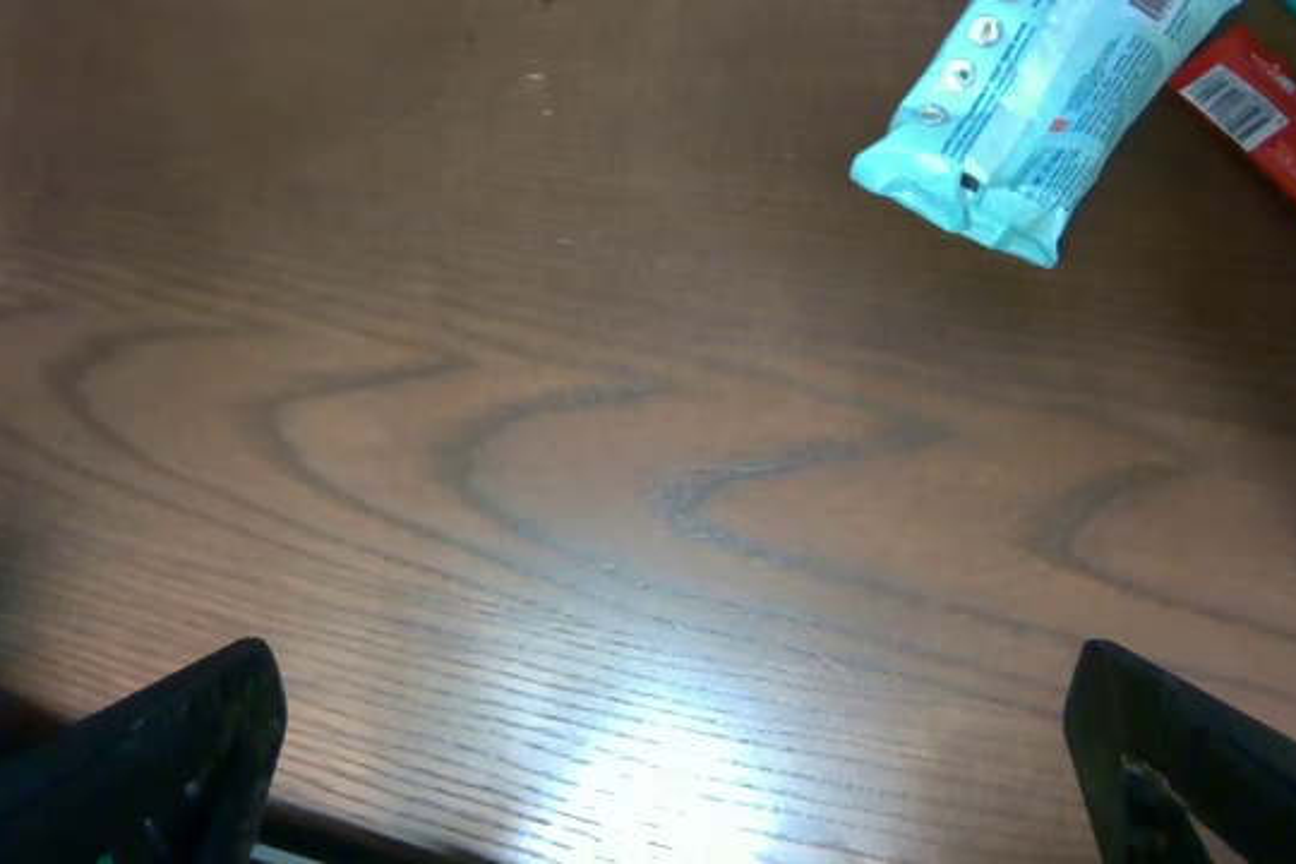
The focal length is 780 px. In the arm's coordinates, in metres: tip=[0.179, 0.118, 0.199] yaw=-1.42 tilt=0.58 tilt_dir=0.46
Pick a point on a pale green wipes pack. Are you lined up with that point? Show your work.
Pale green wipes pack: pixel (1052, 68)
Where the gripper would land: (775, 586)
Gap right in the picture ≈ 0.102 m
Gap up in the picture ≈ 0.186 m
Picture right, in the arm's axes = (cos(yaw), sin(yaw)) = (cos(-1.42), sin(-1.42)) = (0.150, -0.989)
Picture up, in the arm's axes = (-sin(yaw), cos(yaw)) = (0.989, 0.150)
Move = gap right * picture right + gap up * picture up = 0.102 * (0.150, -0.989) + 0.186 * (0.989, 0.150) = (0.199, -0.073) m
Goal = tip + move = (0.179, 0.118) + (0.199, -0.073) = (0.378, 0.045) m
Length of the move = sqrt(0.199^2 + (-0.073)^2) = 0.212 m
Lined up (within 0.02 m)? 0.212 >= 0.02, so no
